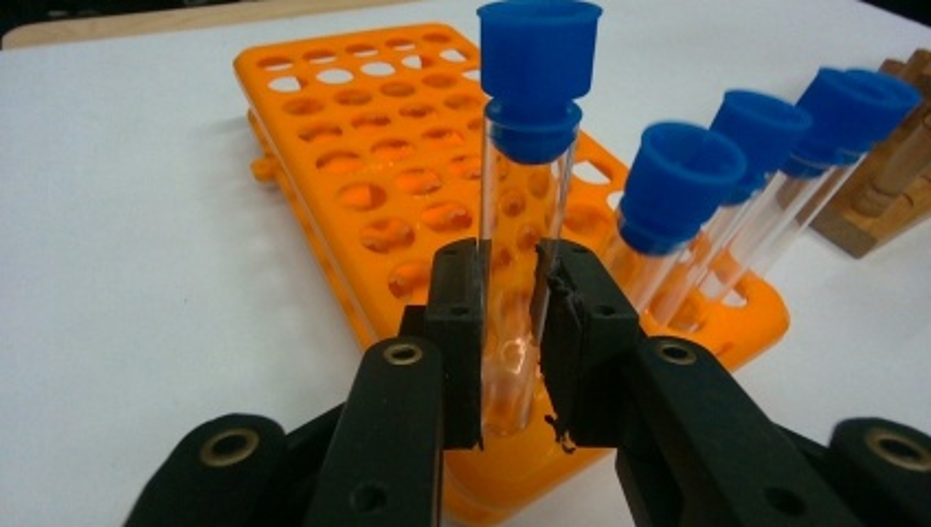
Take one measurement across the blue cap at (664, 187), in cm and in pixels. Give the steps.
Real span ≈ 1.5 cm
Edge pixels: (628, 174), (717, 206)
Span in pixels = √((717 - 628)² + (206 - 174)²) = 95 px
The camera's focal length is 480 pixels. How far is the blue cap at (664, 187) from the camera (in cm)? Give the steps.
Distance from the camera = focal length × real span / span in pixels = 480 × 1.5 / 95 = 7.6 cm
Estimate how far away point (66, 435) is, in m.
0.152
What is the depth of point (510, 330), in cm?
8.6
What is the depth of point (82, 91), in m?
0.288
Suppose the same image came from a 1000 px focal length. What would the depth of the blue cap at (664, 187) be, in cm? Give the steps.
Distance from the camera = focal length × real span / span in pixels = 1000 × 1.5 / 95 = 15.8 cm
